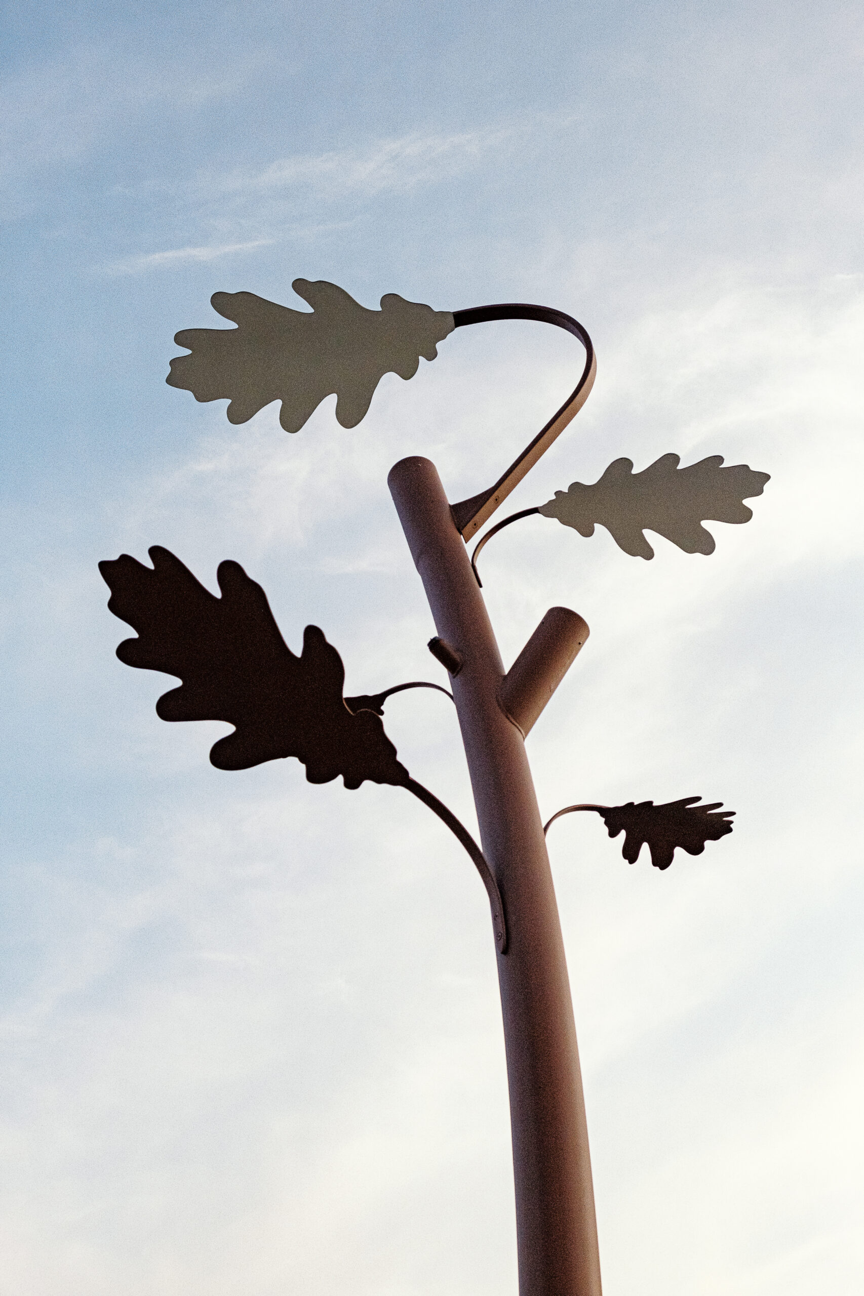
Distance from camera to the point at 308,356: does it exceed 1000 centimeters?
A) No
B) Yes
A) No
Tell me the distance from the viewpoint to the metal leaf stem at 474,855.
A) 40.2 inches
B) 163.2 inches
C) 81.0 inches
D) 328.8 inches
B) 163.2 inches
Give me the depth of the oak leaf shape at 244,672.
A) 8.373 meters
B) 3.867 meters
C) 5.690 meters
B) 3.867 meters
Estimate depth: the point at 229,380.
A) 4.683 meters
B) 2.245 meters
A) 4.683 meters
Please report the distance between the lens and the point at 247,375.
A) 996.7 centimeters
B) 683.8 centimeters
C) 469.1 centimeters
C) 469.1 centimeters
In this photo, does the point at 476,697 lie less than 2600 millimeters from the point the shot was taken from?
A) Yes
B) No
B) No
